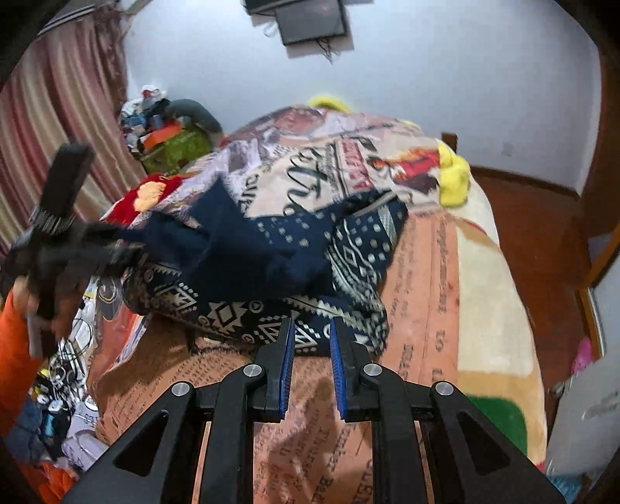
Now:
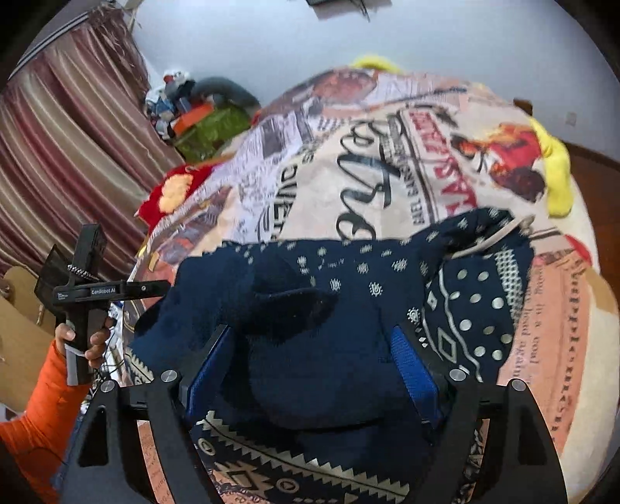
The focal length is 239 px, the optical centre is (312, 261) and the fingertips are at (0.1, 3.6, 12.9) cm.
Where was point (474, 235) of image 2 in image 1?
[367, 203]
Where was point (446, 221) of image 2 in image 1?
[351, 197]
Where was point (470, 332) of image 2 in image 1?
[362, 246]
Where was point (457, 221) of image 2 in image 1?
[357, 195]
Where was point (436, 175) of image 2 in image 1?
[350, 178]
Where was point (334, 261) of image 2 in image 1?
[281, 221]
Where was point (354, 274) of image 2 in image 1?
[292, 225]
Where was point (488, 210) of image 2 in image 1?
[376, 189]
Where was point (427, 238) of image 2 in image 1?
[336, 203]
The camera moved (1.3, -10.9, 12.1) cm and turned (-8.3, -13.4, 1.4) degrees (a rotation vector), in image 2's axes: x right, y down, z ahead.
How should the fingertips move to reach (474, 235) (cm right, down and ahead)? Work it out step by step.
Same point in image 1: (367, 203)
Lens distortion: large, but it has little effect on this depth
Corrected for the turn = (367, 203) rotated by (8.3, 13.4, -1.4) degrees = (433, 155)
Parallax in y = 155 - 235 = -80 px
Pixels from centre = 155 - 261 = -106 px
Depth = (focal length * move down - pixels from centre * move ahead) / parallax = (239 * (-10.9) - (-106) * 12.1) / (-80) = (-2605.1 - (-1282.6)) / (-80) = -1322.5 / (-80) = 16.5 cm
Right of the camera ~ 13.5 cm
Down from the camera ~ -2.2 cm
From the fingertips = (right, down, depth) - fingertips = (13.5, -2.2, 16.5) - (0.1, 3.6, 12.9) = (13.4, -5.8, 3.6) cm
Between the fingers? no
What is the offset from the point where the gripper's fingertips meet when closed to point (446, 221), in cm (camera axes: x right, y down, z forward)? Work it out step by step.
Same point in image 1: (351, 197)
Lens distortion: large, but it has little effect on this depth
Corrected for the turn = (351, 197) rotated by (8.3, 13.4, -1.4) degrees = (414, 150)
Parallax in y = 150 - 221 = -71 px
Pixels from centre = 150 - 261 = -111 px
Depth = (focal length * move down - pixels from centre * move ahead) / parallax = (239 * (-10.9) - (-111) * 12.1) / (-71) = (-2605.1 - (-1343.1)) / (-71) = -1262 / (-71) = 17.8 cm
Right of the camera ~ 11.4 cm
Down from the camera ~ -3.5 cm
From the fingertips = (right, down, depth) - fingertips = (11.4, -3.5, 17.8) - (0.1, 3.6, 12.9) = (11.3, -7.1, 4.9) cm
Between the fingers? no
